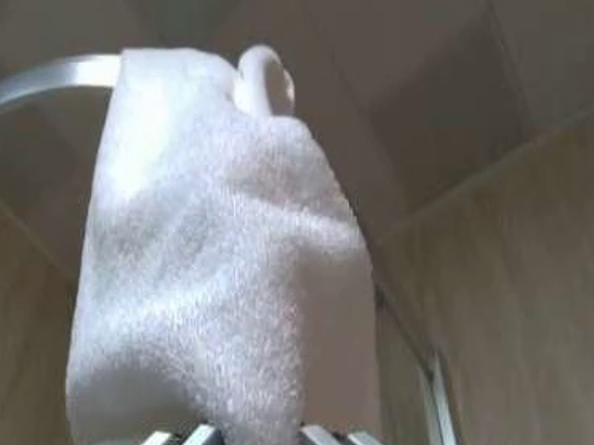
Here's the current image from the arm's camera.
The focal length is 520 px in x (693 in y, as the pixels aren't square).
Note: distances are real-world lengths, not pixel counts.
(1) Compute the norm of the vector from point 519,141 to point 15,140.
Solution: Somewhere around 1.26 m.
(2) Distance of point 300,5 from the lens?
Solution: Point 300,5 sits about 1.16 m away.
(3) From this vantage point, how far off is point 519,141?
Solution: It's 1.36 m away.
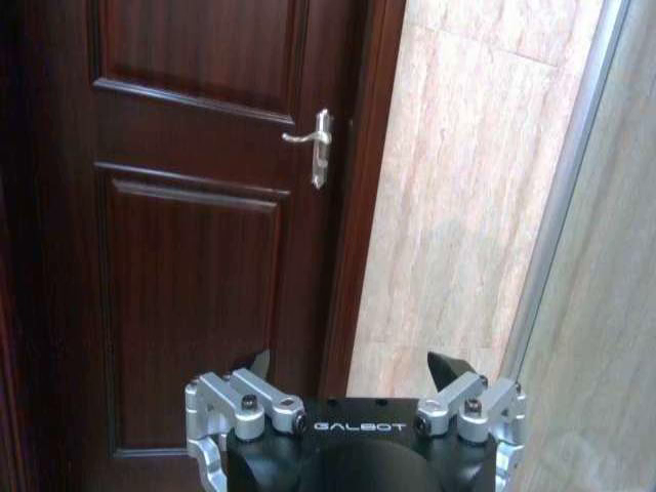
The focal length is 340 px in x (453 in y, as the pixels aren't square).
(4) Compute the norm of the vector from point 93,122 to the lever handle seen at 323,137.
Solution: Somewhere around 0.56 m.
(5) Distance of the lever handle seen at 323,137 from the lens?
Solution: The lever handle seen at 323,137 sits about 0.90 m away.
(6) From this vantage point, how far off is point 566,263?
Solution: It's 1.01 m away.
